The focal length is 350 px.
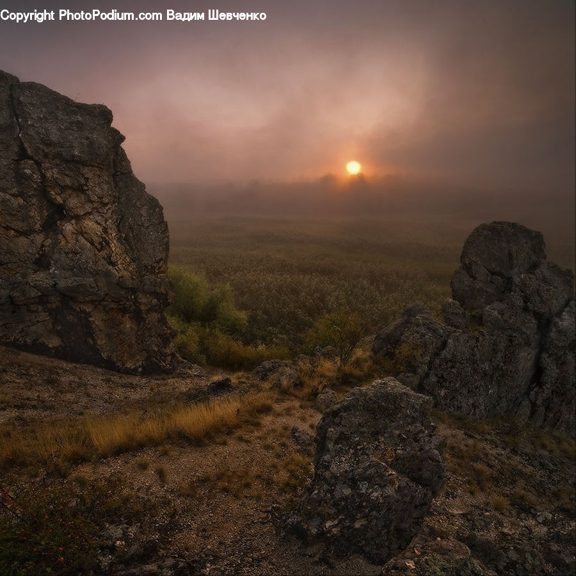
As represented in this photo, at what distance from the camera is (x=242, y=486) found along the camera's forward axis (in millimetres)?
11406

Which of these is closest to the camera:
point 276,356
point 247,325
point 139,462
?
point 139,462

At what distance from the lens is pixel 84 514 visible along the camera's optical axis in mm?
8648

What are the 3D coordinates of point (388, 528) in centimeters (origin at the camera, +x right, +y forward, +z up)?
(255, 888, -613)

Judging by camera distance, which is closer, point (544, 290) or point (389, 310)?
point (544, 290)

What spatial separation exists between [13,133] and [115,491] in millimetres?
20496

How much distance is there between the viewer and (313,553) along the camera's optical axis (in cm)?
839

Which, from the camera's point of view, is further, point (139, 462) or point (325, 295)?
point (325, 295)

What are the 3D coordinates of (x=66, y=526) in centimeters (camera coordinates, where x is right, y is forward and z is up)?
(-504, 795, -543)

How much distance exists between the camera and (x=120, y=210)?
23.7 m

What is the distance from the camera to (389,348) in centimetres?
2514

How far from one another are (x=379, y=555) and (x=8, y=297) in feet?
70.7

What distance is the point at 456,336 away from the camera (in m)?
23.8

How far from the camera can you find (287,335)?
49.5m

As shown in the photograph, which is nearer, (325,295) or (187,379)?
(187,379)

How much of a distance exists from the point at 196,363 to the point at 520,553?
24.9 metres

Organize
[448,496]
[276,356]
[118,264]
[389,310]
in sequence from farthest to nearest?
[389,310] → [276,356] → [118,264] → [448,496]

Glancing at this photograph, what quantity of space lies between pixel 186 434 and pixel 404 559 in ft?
27.4

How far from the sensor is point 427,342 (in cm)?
2330

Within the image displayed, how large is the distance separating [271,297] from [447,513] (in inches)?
2049

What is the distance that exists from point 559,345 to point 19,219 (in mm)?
36764

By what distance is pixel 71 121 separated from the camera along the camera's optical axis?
21.4 meters

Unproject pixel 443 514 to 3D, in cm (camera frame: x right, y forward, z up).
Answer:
(558, 1256, -814)
